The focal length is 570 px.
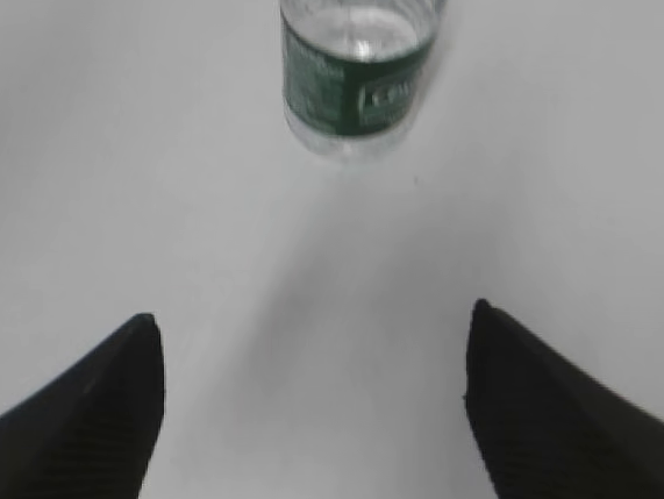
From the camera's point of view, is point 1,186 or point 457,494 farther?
point 1,186

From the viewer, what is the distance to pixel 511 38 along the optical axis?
0.303 metres

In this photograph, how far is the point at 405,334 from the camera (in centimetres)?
24.0

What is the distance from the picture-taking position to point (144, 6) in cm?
30.8

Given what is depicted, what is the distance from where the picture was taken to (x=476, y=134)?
10.98 inches

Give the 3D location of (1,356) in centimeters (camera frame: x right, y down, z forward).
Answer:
(-13.4, 4.3, 23.3)

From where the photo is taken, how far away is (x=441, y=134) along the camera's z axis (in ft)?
0.914

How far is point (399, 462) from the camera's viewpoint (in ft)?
0.731

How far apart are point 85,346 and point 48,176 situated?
85mm

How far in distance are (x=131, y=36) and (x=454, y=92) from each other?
172 millimetres

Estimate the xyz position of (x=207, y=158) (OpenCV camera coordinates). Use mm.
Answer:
(-60, -43, 270)

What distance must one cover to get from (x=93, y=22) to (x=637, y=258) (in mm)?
295

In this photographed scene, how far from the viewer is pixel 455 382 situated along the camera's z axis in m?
0.234

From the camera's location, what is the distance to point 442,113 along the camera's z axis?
283 mm

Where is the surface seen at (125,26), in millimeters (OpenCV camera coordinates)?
(-111, -120, 301)

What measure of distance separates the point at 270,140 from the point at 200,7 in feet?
0.317

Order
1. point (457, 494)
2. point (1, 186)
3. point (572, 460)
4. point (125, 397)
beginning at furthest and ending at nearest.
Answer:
point (1, 186) > point (457, 494) > point (125, 397) > point (572, 460)

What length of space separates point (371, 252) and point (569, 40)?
0.541ft

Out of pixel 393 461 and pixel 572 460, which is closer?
pixel 572 460

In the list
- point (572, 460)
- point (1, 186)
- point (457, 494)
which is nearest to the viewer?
point (572, 460)

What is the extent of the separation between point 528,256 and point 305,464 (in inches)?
5.08

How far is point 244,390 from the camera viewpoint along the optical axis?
230mm

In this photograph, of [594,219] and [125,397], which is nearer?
[125,397]
